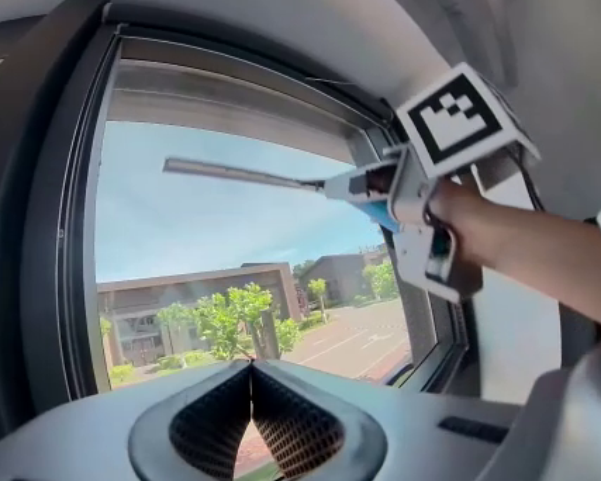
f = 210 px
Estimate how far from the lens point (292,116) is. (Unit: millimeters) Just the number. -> 590
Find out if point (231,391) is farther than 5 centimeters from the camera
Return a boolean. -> true
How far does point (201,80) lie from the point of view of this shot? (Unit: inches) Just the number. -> 15.4
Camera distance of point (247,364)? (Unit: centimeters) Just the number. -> 8.8
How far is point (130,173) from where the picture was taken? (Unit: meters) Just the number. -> 0.313
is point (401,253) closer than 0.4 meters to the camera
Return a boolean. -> true
